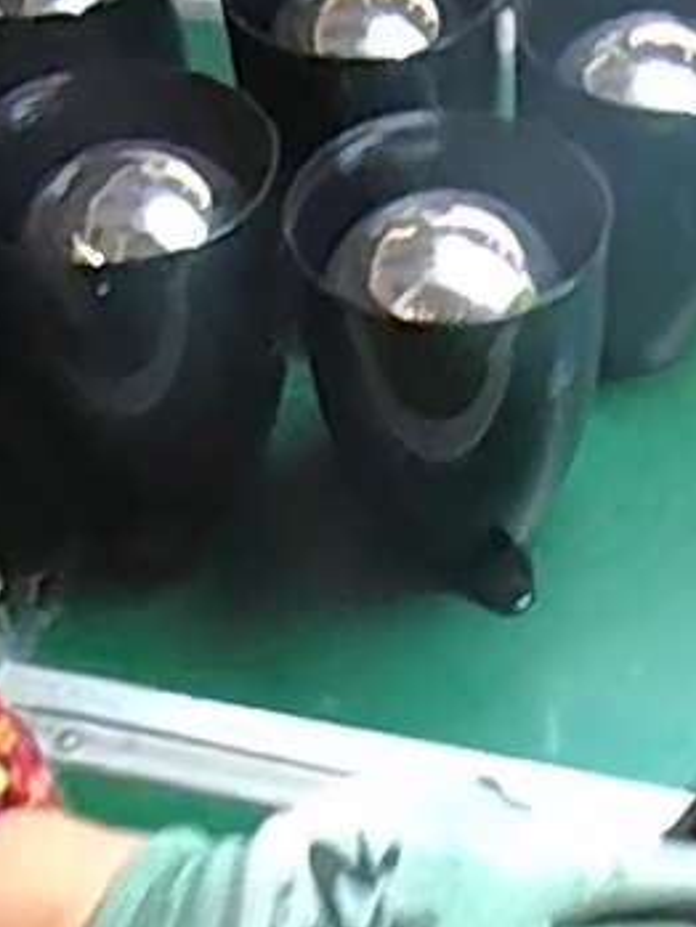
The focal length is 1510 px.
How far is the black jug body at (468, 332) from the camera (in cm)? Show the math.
Opposite edges: (458, 111), (425, 582)
Real span: about 21.3 cm
Span in pixels = sqrt((458 - 425)^2 + (582 - 111)^2) = 472 px
Distance = focal length * real span / span in pixels = 1510 * 21.3 / 472 = 68.1 cm
